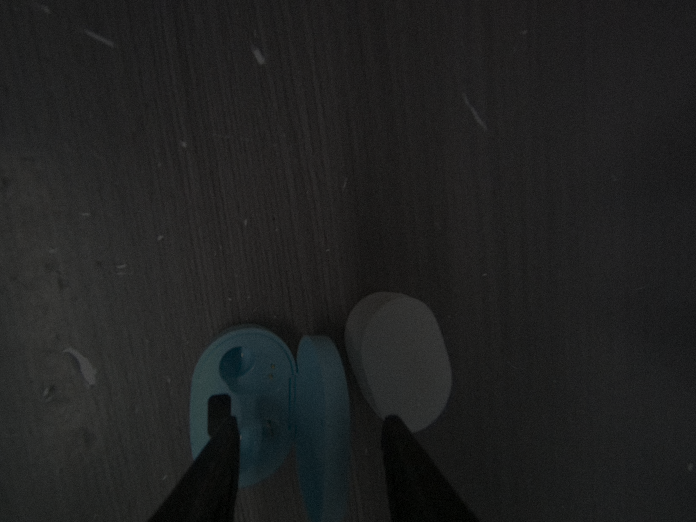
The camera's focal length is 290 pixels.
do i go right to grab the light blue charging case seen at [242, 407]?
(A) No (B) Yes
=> (A) No
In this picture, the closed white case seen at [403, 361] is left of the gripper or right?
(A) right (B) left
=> (A) right
